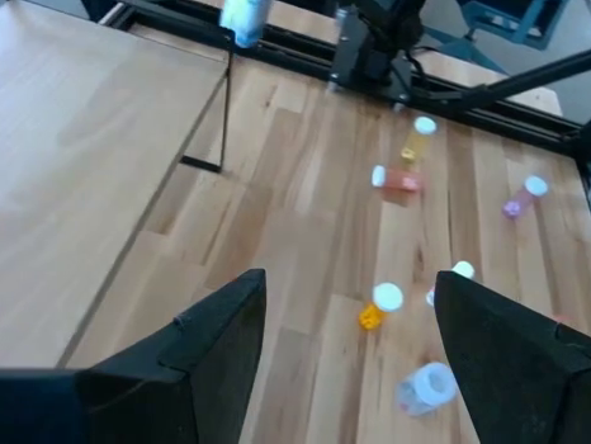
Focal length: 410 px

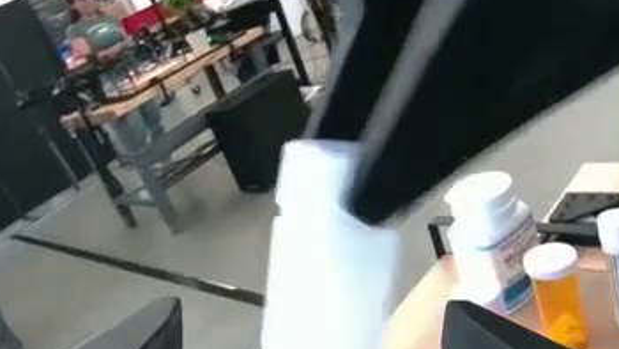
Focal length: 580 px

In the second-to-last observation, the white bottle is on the right.
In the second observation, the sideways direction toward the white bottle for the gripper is right.
